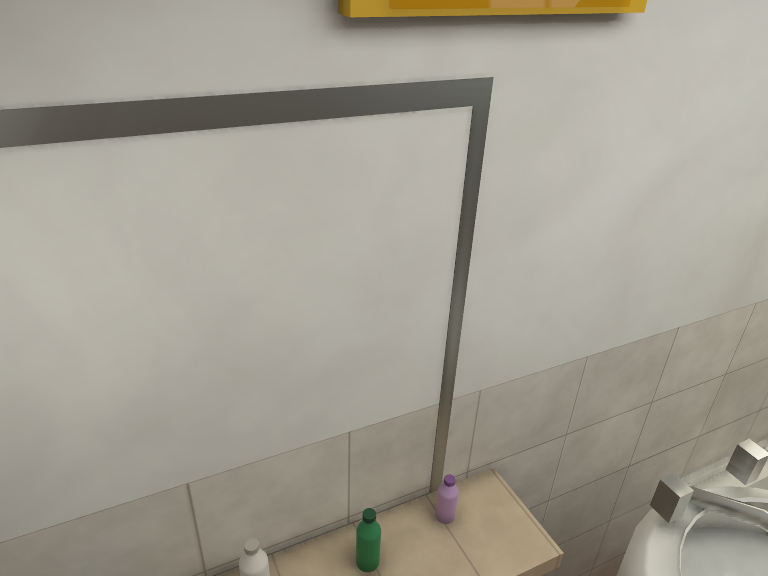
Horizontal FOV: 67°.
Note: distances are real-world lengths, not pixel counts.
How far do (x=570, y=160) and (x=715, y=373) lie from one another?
3.348 feet

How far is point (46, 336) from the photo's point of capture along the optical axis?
2.531ft

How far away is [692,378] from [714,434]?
0.396m

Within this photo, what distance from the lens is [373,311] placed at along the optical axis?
1001 millimetres

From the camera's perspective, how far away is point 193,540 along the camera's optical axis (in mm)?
1076

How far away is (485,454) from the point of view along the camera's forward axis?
4.474ft

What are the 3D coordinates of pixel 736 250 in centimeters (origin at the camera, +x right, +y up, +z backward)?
(85.5, 9.1, -141.8)

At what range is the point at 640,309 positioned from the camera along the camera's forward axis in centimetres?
135.8

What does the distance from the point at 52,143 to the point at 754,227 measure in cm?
146.7

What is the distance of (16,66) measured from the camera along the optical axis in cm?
61.8

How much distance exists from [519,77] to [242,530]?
95.0 centimetres

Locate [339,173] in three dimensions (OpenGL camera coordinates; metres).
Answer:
(-0.064, 0.166, -0.846)

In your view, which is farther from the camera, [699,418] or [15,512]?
[699,418]

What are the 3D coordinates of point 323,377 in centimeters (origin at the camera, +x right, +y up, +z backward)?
(-10.6, -15.7, -102.3)

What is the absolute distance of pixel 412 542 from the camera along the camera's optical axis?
1225 millimetres

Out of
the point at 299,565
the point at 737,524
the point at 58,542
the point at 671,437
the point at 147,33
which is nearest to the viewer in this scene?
the point at 147,33

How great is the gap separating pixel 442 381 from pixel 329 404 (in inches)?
9.47

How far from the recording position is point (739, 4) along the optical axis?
1.032 metres

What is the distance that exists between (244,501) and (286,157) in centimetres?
65.5

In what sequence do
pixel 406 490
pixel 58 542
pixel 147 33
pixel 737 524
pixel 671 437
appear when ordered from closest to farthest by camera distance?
1. pixel 147 33
2. pixel 58 542
3. pixel 406 490
4. pixel 737 524
5. pixel 671 437

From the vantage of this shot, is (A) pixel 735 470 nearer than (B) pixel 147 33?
No

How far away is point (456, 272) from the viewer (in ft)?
3.407

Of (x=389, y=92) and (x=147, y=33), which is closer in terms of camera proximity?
(x=147, y=33)
